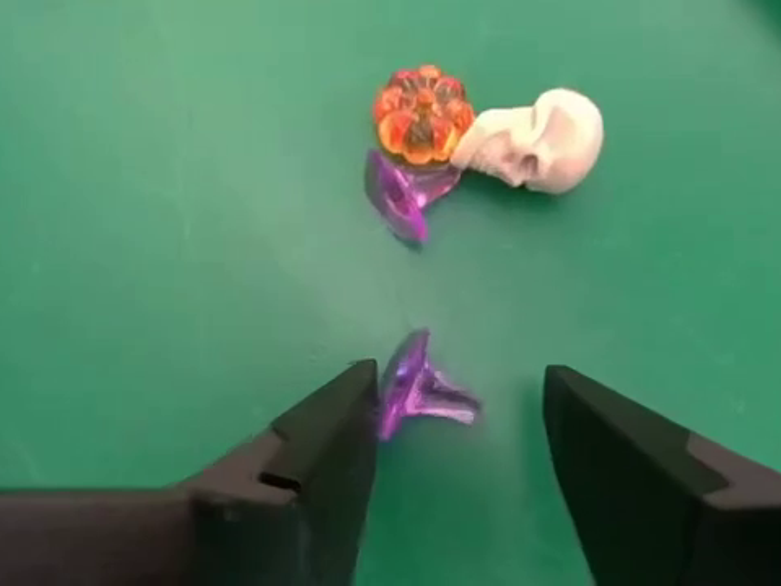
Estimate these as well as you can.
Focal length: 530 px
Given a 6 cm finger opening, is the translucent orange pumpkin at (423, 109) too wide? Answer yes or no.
no
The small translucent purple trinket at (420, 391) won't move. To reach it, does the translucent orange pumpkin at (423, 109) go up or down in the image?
down
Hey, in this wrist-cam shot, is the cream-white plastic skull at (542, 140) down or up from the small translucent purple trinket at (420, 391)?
up
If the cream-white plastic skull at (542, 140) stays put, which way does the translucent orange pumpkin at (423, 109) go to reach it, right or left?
right
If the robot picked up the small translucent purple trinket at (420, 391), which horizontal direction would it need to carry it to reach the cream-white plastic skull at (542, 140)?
right
